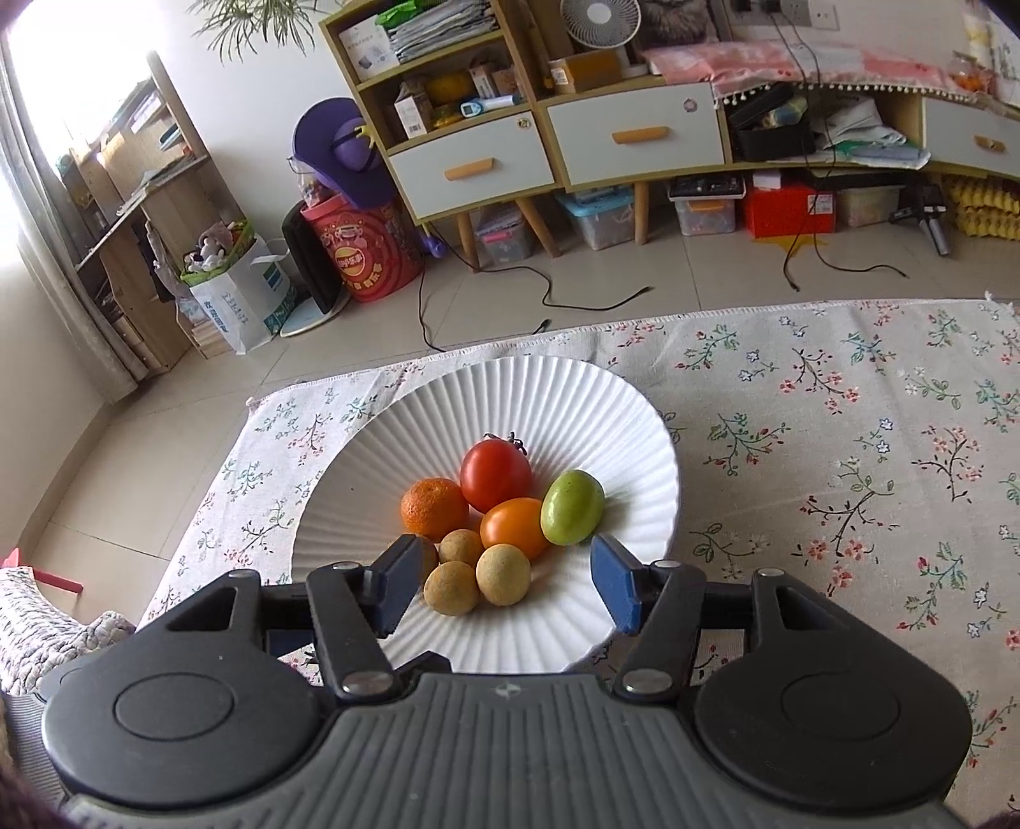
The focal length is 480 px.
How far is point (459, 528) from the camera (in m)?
0.245
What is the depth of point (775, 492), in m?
0.219
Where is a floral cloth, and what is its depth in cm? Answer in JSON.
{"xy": [848, 441], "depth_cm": 21.9}
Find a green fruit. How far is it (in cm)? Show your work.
Position in the image: (575, 499)
Endpoints: (554, 544), (589, 474)
Apparent span = √((589 - 554)² + (544 - 474)²) = 78 px
Physical span ≈ 3.5 cm
Depth = focal length × physical span / apparent span = 480 × 3.5 / 78 = 21.5 cm
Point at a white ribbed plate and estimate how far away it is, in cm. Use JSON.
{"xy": [575, 416], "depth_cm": 26.1}
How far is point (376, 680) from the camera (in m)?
0.055
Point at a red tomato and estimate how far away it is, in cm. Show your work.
Position in the image: (494, 470)
Endpoints: (461, 485), (526, 457)
Apparent span = √((526 - 461)² + (485 - 457)²) = 71 px
Physical span ≈ 3.7 cm
Depth = focal length × physical span / apparent span = 480 × 3.7 / 71 = 25.0 cm
